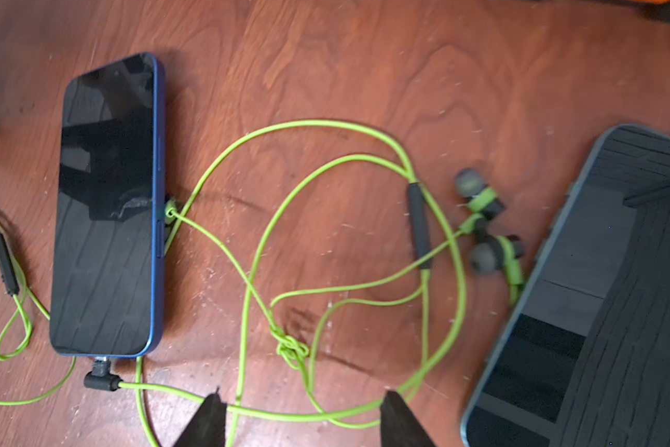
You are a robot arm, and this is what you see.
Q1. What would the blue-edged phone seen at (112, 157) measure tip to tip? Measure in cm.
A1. approximately 14.2 centimeters

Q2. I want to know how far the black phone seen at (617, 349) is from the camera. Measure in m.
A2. approximately 0.136 meters

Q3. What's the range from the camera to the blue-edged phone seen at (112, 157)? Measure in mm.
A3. approximately 182 millimeters

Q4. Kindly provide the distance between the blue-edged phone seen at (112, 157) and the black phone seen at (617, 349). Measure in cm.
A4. approximately 23.9 centimeters

